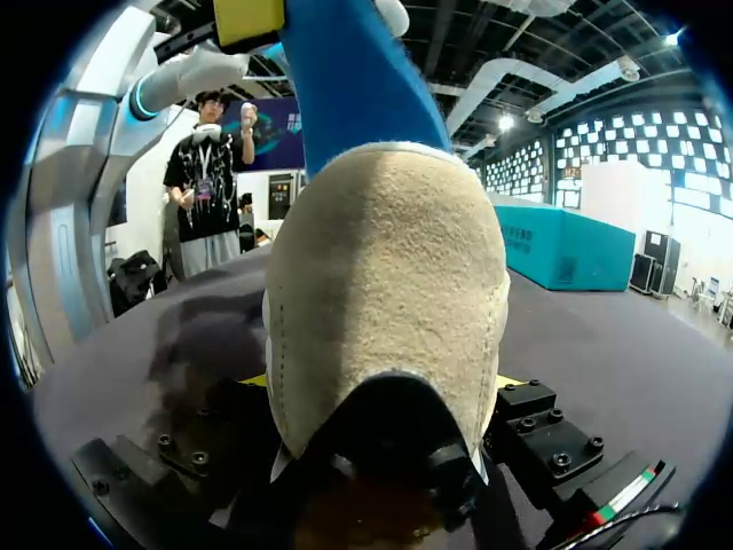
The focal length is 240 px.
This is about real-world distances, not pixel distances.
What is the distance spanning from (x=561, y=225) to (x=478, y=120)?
7334 mm

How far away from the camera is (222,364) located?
0.146 metres

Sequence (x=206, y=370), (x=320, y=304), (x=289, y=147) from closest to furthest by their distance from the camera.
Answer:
1. (x=320, y=304)
2. (x=206, y=370)
3. (x=289, y=147)

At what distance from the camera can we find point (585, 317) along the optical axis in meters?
0.238

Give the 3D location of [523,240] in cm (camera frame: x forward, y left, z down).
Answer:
(42.8, -29.0, -8.6)

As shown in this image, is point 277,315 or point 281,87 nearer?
point 277,315

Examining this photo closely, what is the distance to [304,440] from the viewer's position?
0.052 m

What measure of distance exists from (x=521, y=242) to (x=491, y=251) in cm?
45.9

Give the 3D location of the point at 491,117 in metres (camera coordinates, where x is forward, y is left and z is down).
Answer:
(5.120, -3.085, -4.632)

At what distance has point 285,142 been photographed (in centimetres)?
154.2

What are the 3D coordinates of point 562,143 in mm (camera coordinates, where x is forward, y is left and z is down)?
(4202, -4733, -3619)

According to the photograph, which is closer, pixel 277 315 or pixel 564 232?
pixel 277 315

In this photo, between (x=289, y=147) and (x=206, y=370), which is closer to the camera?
(x=206, y=370)

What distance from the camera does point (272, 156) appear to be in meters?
1.549

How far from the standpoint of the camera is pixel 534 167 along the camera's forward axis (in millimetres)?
5264

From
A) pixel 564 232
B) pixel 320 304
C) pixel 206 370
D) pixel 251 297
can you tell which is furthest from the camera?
pixel 564 232

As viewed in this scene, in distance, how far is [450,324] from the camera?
5.7cm

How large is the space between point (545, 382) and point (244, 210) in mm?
3923

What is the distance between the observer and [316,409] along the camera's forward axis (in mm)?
52

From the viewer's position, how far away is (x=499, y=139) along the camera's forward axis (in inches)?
231.67

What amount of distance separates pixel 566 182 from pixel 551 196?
0.631 m

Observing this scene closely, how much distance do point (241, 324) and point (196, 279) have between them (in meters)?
0.229

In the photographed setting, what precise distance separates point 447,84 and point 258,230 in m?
5.196
